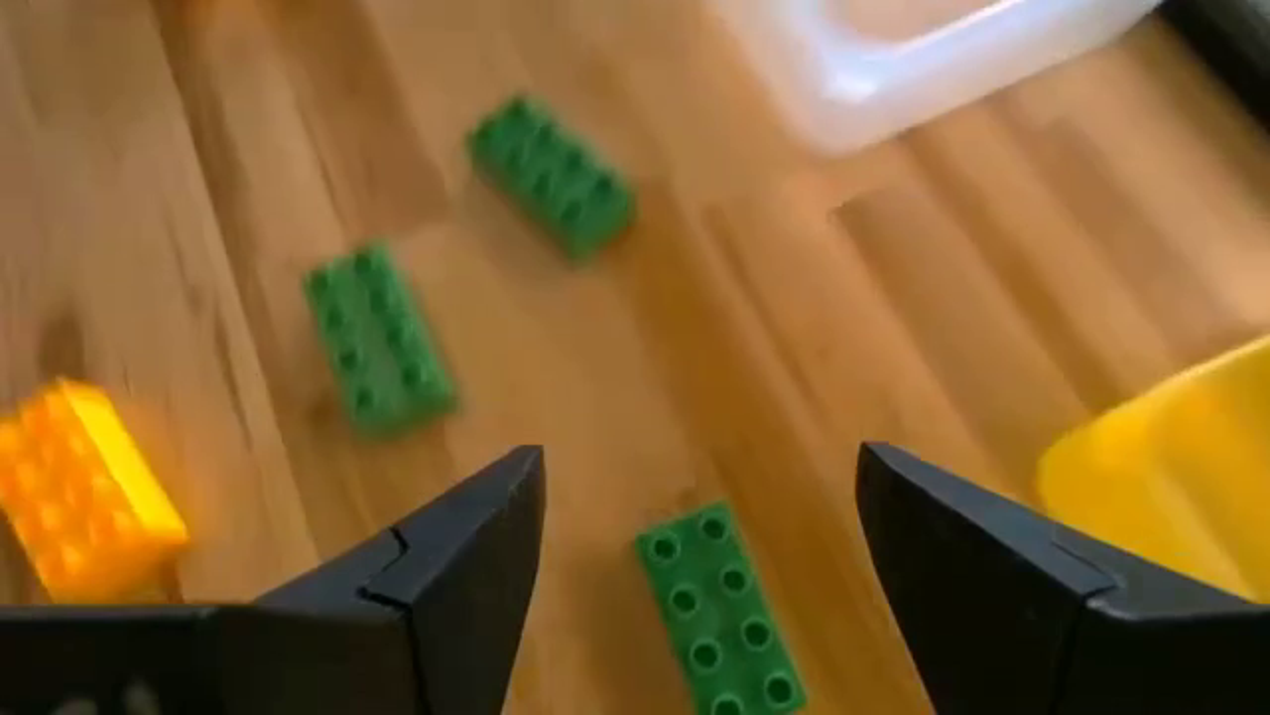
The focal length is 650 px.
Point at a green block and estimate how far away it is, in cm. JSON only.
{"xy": [719, 604], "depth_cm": 19.4}
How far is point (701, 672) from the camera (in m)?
0.187
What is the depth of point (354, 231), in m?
0.254
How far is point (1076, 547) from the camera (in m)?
0.069
